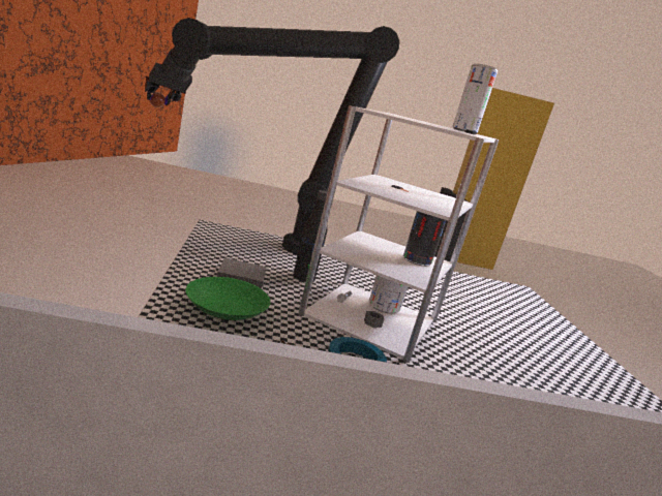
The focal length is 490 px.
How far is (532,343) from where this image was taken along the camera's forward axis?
1232 mm

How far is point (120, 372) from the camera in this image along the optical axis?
15.24 inches

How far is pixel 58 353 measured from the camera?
377mm

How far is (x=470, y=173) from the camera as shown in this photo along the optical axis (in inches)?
34.20

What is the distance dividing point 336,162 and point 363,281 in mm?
477

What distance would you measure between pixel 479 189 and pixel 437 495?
0.781 metres

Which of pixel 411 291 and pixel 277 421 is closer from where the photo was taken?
pixel 277 421

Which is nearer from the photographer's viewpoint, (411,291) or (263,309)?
(263,309)

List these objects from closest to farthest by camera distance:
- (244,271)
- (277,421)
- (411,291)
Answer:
(277,421) < (244,271) < (411,291)

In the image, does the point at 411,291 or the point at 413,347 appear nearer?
the point at 413,347

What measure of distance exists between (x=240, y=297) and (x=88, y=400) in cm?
66.1

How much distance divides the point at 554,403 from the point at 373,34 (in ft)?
3.497

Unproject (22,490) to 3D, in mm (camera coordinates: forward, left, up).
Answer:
(416, 269, -212)

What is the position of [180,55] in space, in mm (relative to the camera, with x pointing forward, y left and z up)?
(1192, 370, 474)

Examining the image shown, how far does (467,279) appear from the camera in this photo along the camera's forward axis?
1604 mm

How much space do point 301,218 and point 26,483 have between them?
1.062 metres

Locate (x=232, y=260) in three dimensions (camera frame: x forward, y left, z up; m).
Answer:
(1.195, 0.242, -0.032)

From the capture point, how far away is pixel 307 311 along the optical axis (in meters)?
1.074

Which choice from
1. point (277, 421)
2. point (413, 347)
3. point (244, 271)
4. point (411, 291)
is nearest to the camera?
point (277, 421)

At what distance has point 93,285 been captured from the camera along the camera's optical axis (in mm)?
2363

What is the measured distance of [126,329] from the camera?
1.232 feet

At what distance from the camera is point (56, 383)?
15.18 inches

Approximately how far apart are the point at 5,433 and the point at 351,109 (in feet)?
2.439
